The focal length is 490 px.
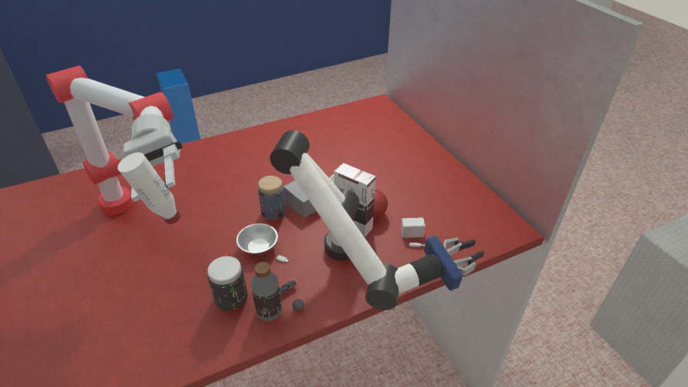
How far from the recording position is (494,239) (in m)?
1.228

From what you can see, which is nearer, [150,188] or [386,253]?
[150,188]

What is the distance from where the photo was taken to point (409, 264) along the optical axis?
1040 millimetres

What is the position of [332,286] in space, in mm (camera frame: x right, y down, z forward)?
(-27, 213, 1113)

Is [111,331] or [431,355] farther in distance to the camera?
[431,355]

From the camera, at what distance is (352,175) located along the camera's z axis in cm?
114.4

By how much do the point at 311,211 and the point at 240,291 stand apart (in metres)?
0.328

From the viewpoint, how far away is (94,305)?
3.513 feet

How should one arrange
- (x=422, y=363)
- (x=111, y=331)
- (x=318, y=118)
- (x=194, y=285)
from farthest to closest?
(x=422, y=363) > (x=318, y=118) > (x=194, y=285) > (x=111, y=331)

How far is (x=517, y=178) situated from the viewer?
127.8cm

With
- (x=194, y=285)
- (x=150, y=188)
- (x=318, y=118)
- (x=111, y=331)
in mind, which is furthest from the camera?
(x=318, y=118)

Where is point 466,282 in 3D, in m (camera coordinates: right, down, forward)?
(0.419, 0.303, 1.663)

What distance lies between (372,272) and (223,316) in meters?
0.336

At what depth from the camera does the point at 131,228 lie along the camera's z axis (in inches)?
49.29

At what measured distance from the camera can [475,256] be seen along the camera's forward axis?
1.063m

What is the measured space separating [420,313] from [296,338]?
1.175 m

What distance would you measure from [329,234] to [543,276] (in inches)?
58.72

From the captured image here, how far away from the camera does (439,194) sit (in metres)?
1.359

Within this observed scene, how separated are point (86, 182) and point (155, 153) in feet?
1.963

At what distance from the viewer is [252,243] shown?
121.0 cm

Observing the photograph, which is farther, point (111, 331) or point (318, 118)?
point (318, 118)

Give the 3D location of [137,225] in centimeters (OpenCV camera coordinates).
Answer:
(-53.4, 8.3, 126.0)

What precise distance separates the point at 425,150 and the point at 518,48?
45.5 centimetres
